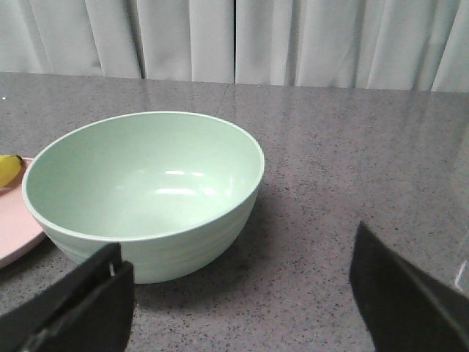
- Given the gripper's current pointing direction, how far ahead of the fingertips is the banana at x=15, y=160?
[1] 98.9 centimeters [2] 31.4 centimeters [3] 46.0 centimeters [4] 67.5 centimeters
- 2
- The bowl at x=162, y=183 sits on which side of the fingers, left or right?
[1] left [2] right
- 1
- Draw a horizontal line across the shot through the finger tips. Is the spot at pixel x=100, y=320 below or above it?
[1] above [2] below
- 2
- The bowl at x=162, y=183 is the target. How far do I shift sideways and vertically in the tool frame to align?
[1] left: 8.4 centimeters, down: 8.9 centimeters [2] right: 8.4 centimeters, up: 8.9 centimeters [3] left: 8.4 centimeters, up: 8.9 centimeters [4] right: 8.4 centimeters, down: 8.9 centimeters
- 1
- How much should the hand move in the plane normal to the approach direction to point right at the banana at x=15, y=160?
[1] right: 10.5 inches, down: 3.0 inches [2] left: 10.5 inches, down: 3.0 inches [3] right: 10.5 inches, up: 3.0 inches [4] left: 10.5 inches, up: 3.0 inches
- 2
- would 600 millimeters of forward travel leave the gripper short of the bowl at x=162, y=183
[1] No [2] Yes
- 1
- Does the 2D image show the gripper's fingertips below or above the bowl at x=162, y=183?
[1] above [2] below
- 2
